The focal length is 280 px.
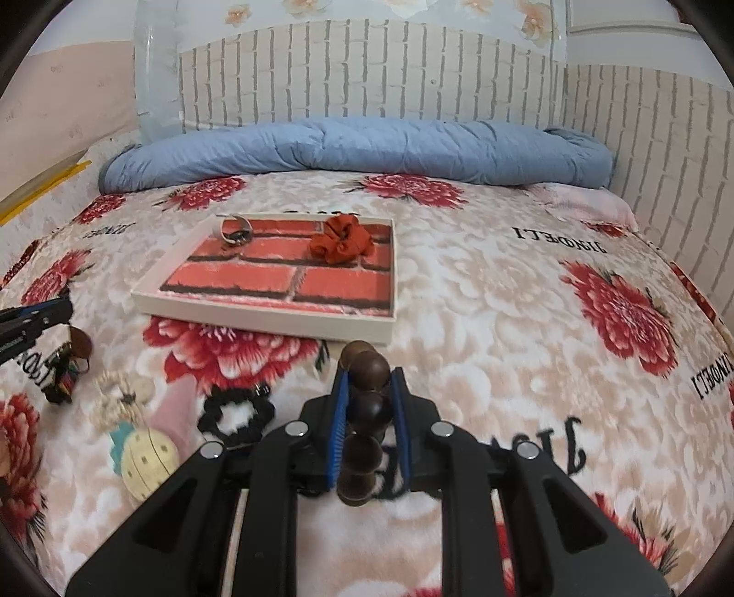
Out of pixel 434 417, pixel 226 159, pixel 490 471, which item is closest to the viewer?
pixel 490 471

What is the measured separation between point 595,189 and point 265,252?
99.4 cm

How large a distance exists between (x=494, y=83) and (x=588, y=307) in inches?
44.43

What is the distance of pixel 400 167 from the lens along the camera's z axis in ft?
2.477

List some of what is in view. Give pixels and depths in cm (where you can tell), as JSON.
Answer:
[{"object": "brown wooden bead bracelet", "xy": [367, 404]}, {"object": "black scrunchie", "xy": [236, 413], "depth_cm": 21.2}]

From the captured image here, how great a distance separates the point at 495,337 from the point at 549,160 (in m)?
0.732

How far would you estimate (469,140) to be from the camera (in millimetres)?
729

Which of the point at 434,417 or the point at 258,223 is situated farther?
the point at 258,223

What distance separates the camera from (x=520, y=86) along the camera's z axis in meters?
0.859

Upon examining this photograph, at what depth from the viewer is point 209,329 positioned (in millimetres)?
290

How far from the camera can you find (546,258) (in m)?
0.439

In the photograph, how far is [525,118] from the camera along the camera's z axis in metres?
0.960

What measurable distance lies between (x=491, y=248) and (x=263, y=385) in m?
0.405

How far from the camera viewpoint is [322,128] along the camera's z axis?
2.533 ft

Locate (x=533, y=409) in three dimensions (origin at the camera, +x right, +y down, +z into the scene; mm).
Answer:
(153, 100, 216)

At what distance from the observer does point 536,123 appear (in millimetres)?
965

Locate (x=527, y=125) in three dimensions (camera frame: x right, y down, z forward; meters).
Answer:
(0.747, -0.825, 0.978)

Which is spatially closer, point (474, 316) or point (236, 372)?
point (236, 372)
